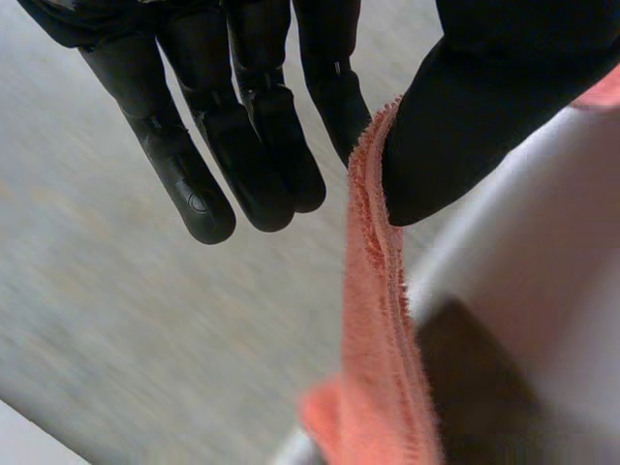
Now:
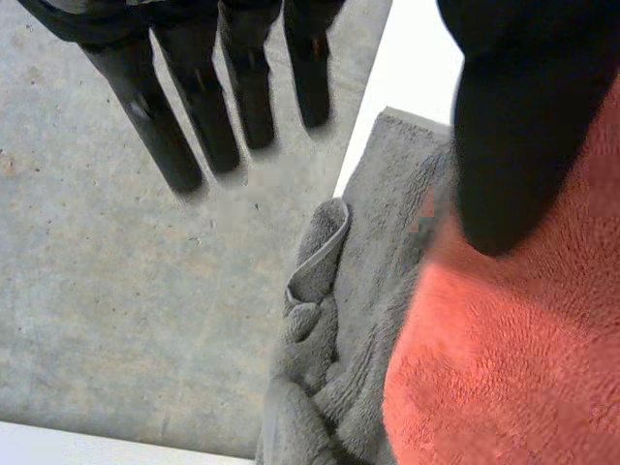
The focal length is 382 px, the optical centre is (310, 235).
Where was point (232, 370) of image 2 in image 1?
[228, 448]
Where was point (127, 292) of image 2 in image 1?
[173, 342]
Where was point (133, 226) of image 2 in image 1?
[203, 290]
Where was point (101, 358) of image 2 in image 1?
[125, 392]
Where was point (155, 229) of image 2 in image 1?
[219, 299]
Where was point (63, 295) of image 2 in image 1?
[122, 325]
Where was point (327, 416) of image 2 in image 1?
out of view
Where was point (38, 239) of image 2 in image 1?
[126, 273]
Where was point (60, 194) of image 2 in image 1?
[160, 244]
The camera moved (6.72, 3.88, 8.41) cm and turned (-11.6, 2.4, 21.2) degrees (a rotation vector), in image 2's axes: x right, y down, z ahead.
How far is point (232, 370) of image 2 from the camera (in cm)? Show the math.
Match in image 1: (228, 448)
Lens distortion: small
Without the rotation = (228, 448) rotated by (11.6, -2.4, -21.2) degrees = (282, 374)
Parallax in x = 282 - 232 = 50 px
Pixels from centre = 282 - 310 = -28 px
Depth = (focal length * move right - pixels from centre * move ahead) / parallax = (382 * 6.72 - (-28) * 8.41) / 50 = (2567.04 - (-235.48)) / 50 = 2802.52 / 50 = 56.1 cm
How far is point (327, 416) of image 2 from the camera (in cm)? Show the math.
Match in image 1: out of view, so can't triangulate
Estimated depth: about 23.2 cm
